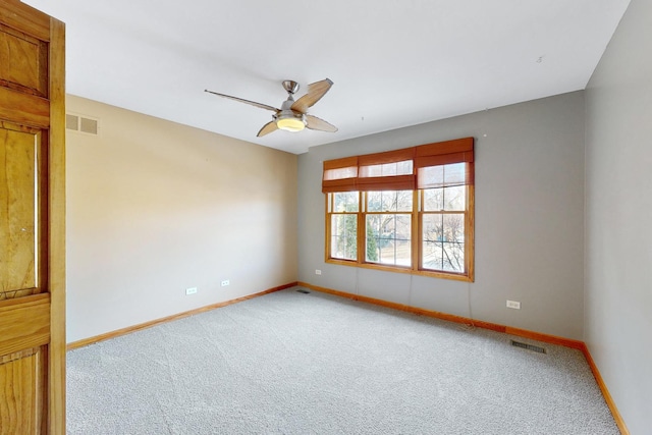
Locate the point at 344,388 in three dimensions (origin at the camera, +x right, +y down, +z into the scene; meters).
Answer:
(0.15, 1.40, 2.27)

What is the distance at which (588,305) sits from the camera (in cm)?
273

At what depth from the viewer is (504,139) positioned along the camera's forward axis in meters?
3.34

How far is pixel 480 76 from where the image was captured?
2.63 meters

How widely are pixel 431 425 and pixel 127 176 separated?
396cm

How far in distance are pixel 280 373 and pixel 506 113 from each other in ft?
12.4

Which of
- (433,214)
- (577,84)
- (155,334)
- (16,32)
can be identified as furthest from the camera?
(433,214)

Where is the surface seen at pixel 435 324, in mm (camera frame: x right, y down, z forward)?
(1414, 1381, 3586)

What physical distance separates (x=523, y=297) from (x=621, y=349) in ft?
4.47

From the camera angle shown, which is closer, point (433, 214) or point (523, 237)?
point (523, 237)

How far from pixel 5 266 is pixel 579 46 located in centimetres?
361

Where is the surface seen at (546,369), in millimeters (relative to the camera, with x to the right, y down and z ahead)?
(2004, 1379, 2523)

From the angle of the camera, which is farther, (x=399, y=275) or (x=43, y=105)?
(x=399, y=275)

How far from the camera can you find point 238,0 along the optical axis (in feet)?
5.63

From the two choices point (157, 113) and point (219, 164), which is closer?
point (157, 113)

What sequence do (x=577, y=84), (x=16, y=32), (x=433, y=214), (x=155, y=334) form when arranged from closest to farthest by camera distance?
(x=16, y=32), (x=577, y=84), (x=155, y=334), (x=433, y=214)

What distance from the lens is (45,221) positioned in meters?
1.00

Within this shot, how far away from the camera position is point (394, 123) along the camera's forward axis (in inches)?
157

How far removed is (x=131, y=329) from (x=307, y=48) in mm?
3669

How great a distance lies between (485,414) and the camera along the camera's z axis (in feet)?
6.51

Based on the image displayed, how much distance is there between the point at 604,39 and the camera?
81.5 inches

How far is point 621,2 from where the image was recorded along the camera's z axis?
1.72 meters

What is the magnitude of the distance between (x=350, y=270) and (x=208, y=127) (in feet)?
10.4
